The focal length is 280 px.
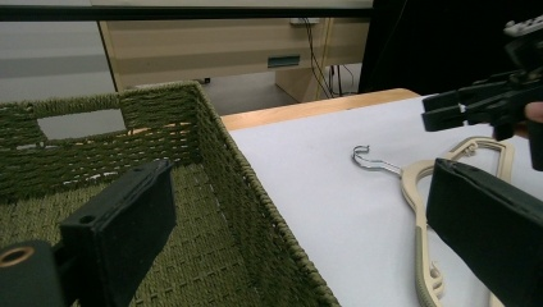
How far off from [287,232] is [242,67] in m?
1.486

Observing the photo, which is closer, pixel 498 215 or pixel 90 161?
pixel 498 215

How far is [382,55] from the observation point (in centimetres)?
144.1

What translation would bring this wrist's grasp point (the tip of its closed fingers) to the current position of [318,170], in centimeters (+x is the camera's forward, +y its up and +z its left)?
(29.9, -1.8, -5.9)

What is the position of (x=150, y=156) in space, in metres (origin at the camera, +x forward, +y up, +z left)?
(0.370, -0.004, 0.162)

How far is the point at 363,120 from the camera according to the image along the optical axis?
552 mm

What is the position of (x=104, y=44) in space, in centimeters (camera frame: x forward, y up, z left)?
(119.2, 47.4, 72.4)

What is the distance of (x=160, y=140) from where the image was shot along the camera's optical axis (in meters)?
0.365

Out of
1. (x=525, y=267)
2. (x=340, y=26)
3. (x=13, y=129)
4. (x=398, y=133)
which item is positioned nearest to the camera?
(x=525, y=267)

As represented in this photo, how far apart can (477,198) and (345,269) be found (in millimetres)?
231

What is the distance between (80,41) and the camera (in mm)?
1116

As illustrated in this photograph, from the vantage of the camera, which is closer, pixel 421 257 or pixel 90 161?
pixel 421 257

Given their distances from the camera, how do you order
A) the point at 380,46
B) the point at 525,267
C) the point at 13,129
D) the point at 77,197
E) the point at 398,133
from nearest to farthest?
the point at 525,267 → the point at 13,129 → the point at 77,197 → the point at 398,133 → the point at 380,46

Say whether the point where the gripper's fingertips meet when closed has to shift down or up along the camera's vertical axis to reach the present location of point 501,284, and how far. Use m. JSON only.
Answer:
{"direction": "down", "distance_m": 0.026}

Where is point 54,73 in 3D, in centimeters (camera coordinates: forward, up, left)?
(113.0, 32.8, 89.2)

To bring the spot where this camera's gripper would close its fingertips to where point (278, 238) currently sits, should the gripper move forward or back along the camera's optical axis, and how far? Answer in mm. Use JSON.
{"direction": "forward", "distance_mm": 62}

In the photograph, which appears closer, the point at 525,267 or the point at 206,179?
the point at 525,267

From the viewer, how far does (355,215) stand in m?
0.343

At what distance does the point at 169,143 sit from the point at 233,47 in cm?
121.5

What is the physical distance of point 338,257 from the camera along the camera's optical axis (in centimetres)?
29.1

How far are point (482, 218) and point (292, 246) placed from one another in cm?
10.2

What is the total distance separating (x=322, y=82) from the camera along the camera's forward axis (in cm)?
181.5

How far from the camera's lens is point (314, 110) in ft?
2.029

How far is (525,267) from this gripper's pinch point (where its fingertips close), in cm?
7.2

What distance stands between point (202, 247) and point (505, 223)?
266mm

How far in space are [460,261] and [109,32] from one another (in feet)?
4.672

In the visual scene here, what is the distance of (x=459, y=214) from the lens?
0.082 metres
